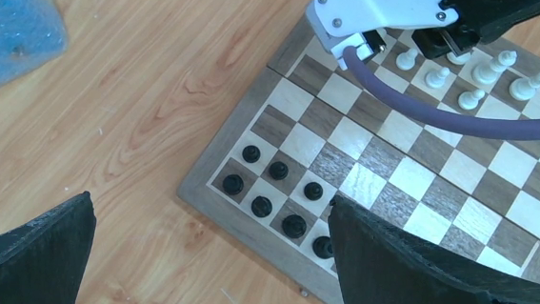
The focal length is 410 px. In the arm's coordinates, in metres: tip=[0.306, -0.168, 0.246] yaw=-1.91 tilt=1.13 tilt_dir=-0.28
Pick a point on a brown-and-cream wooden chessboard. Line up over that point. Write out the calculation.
Brown-and-cream wooden chessboard: at (489, 196)
Where the gripper would land: (240, 234)
Error right in the image ≈ 0.209 m
Error up in the image ≈ 0.032 m
Image right, in the arm's axes = (cos(yaw), sin(yaw)) = (cos(-1.91), sin(-1.91)) = (-0.333, -0.943)
Image up, in the arm's axes = (-sin(yaw), cos(yaw)) = (0.943, -0.333)
Move = error right × image right + error up × image up = 0.209 × (-0.333, -0.943) + 0.032 × (0.943, -0.333) = (-0.039, -0.208) m
Goal = tip + move = (0.306, -0.168) + (-0.039, -0.208) = (0.267, -0.376) m
Distance to move = √((-0.039)² + (-0.208)²) = 0.212 m
Lined up before moving (within 0.02 m)? 0.212 ≥ 0.02, so no
